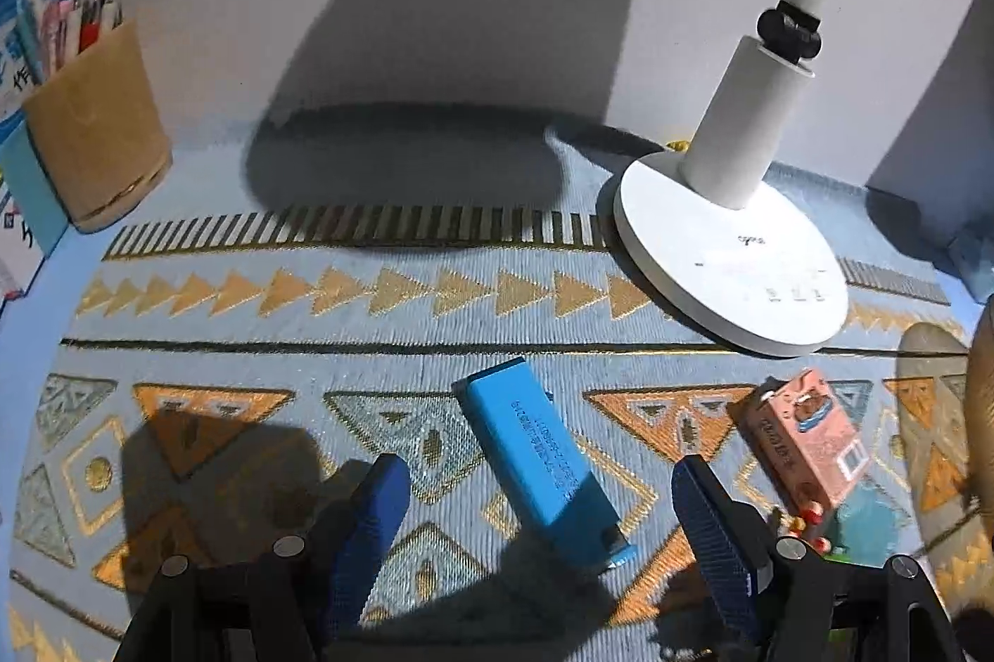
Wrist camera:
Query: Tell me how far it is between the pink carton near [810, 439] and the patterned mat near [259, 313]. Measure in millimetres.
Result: roughly 239mm
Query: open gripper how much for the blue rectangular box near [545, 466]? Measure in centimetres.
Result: roughly 2.9cm
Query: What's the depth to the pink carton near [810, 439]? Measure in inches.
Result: roughly 5.9in
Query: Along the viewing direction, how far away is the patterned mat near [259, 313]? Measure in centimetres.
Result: roughly 16.0cm
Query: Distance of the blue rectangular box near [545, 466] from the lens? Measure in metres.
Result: roughly 0.135m
